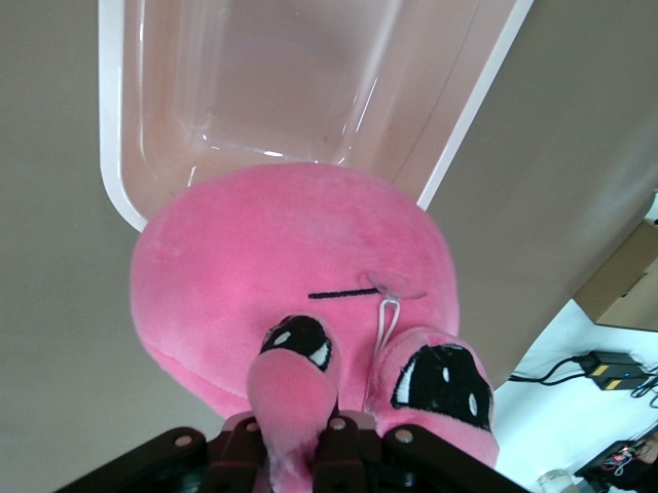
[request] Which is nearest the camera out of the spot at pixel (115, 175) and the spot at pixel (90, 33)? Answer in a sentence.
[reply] Between the spot at pixel (115, 175) and the spot at pixel (90, 33), the lens is nearest to the spot at pixel (115, 175).
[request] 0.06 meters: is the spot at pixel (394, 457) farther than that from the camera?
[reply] yes
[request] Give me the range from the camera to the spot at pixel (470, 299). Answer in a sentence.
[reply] The camera sees the spot at pixel (470, 299) at a depth of 0.62 meters.
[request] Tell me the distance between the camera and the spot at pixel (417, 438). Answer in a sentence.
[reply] The depth of the spot at pixel (417, 438) is 0.11 meters.
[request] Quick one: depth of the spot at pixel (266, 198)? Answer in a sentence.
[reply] Measured from the camera, the spot at pixel (266, 198) is 0.21 meters away.
